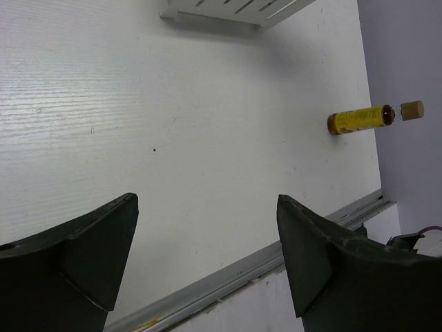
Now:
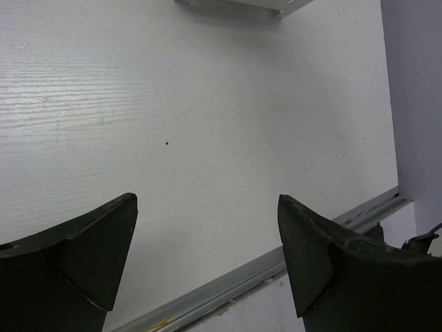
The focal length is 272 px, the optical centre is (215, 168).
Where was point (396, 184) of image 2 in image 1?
[379, 187]
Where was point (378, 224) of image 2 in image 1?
[362, 225]
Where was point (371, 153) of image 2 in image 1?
[353, 158]
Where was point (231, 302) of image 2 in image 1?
[218, 301]
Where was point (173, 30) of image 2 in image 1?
[159, 45]
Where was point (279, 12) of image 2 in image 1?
[260, 26]
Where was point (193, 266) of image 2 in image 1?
[180, 266]
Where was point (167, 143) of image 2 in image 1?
[154, 150]
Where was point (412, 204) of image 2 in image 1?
[396, 205]
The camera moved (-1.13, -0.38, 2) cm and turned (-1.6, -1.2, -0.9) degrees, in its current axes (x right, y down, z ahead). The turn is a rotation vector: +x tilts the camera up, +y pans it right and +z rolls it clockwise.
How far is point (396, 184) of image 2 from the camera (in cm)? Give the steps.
Match in image 1: (379, 187)
Lens distortion: small
Corrected for the turn = (379, 187) rotated by (1.6, 1.2, 0.9) degrees = (386, 182)
Shift in x = 386 - 396 = -10 px
Pixels from centre = 386 - 215 = 171 px
Depth = (focal length · move right - pixels from centre · move ahead) / shift = (272 · (-1.13) - 171 · 2) / (-10) = (-307.36 - 342) / (-10) = -649.36 / (-10) = 64.9 cm
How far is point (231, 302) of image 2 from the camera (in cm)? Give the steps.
Match in image 1: (218, 301)
Lens distortion: small
Corrected for the turn = (218, 301) rotated by (1.6, 1.2, 0.9) degrees = (222, 292)
Shift in y = 292 - 302 = -10 px
Pixels from centre = 292 - 168 = 124 px
Depth = (focal length · move down - pixels from centre · move ahead) / shift = (272 · (-0.38) - 124 · 2) / (-10) = (-103.36 - 248) / (-10) = -351.36 / (-10) = 35.1 cm
